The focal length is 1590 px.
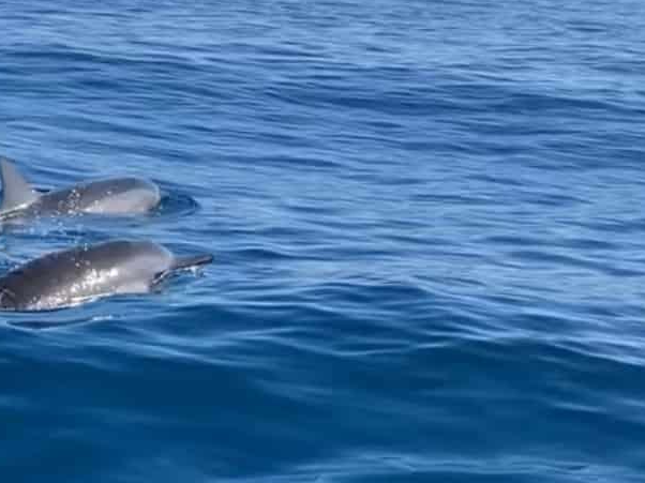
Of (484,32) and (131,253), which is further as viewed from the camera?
(484,32)

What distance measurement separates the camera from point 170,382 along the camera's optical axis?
1360cm

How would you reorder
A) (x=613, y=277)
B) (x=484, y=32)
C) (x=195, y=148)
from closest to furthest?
(x=613, y=277) → (x=195, y=148) → (x=484, y=32)

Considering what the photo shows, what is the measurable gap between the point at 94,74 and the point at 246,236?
1694cm

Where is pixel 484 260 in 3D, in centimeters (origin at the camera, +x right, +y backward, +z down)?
(198, -1933, 24)

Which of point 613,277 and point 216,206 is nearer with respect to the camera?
point 613,277

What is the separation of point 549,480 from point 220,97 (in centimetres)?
2333

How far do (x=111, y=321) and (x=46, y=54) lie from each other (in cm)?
2410

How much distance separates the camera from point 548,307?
1687 centimetres

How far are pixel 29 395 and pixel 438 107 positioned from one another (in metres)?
22.5

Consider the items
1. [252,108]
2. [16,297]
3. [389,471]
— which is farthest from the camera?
[252,108]

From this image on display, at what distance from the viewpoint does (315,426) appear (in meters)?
12.7

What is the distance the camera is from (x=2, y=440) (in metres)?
12.0

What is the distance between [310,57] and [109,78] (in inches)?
316

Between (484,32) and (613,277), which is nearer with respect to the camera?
(613,277)

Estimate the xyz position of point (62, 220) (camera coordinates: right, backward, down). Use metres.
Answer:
(-3.39, -20.84, -0.28)

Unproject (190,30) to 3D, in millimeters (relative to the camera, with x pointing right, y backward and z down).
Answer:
(-3995, -47953, -6376)

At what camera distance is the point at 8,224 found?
20.0 metres

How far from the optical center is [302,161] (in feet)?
88.3

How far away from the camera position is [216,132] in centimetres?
2976

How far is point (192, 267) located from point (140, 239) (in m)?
1.00

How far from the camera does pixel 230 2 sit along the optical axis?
61.2 metres

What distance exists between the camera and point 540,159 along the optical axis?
28.5m
